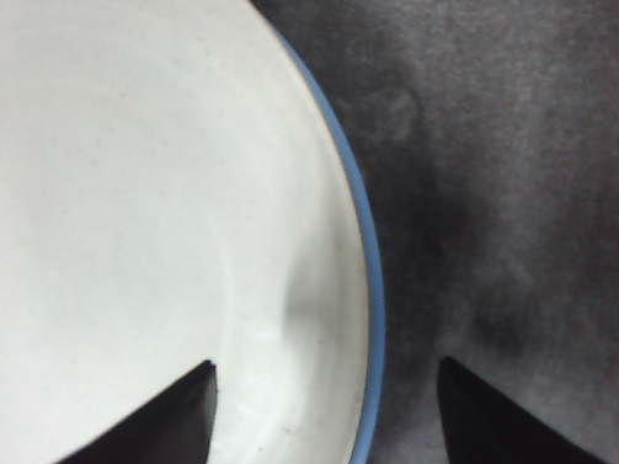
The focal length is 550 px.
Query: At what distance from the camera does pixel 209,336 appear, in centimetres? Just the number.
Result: 15.6
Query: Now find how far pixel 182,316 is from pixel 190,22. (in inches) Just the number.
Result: 3.1
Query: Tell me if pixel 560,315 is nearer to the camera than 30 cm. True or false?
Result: True.
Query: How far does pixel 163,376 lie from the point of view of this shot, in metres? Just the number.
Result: 0.162
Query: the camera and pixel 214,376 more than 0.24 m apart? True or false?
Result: False.
